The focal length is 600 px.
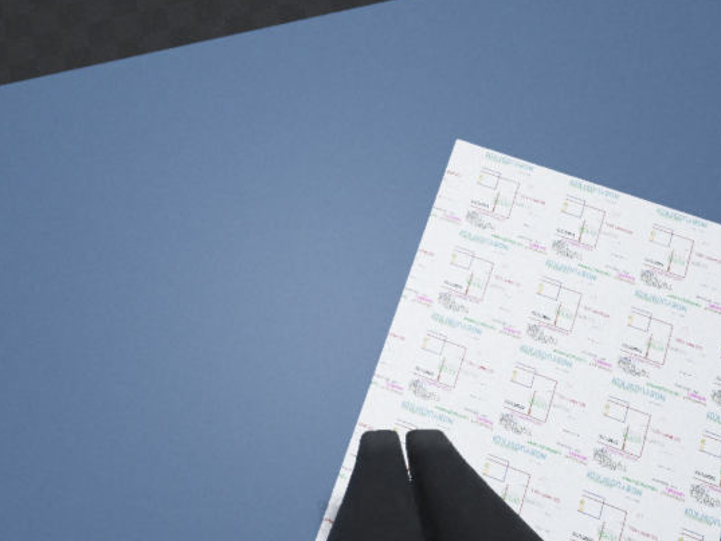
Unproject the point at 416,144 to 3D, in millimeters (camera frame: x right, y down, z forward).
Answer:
(37, -83, 391)

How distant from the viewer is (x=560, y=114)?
0.40 metres

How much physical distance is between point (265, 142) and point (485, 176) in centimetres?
14.6

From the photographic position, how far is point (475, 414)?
1.168 feet

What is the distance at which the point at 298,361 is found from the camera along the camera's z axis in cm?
36.2

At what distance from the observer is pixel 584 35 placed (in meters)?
0.41

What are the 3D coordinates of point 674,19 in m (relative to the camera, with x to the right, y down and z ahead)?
(0.215, -0.172, 0.409)

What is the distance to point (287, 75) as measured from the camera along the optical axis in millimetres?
401

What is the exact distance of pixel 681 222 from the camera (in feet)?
1.25

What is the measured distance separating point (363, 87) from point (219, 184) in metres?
0.12

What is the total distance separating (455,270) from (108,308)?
0.22m

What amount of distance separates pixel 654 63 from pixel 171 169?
0.33 metres

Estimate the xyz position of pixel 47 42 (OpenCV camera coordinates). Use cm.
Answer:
(-64.2, -46.9, 118.9)

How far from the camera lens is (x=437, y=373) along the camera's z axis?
36.1 centimetres

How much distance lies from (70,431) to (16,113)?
0.22 meters

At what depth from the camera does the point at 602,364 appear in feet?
1.19

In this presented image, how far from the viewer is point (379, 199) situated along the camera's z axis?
38.3cm

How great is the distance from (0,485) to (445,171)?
330 millimetres
